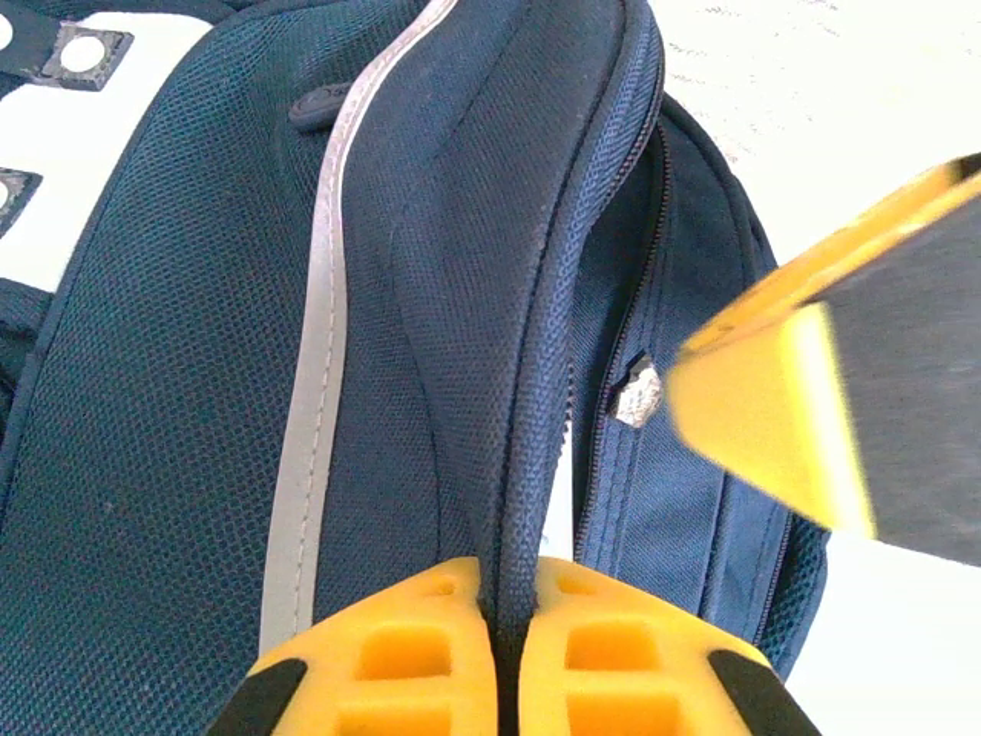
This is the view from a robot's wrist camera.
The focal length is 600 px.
Q1. So how long's the zip slider at [638, 399]? [mm]
A1. roughly 18 mm

Q2. For my depth test, please say which of the backpack at [314, 328] and the zip slider at [638, 399] is the farther object.
A2. the zip slider

Q3. What's the range from the camera to the strap at [46, 52]? [mm]
A3. roughly 191 mm

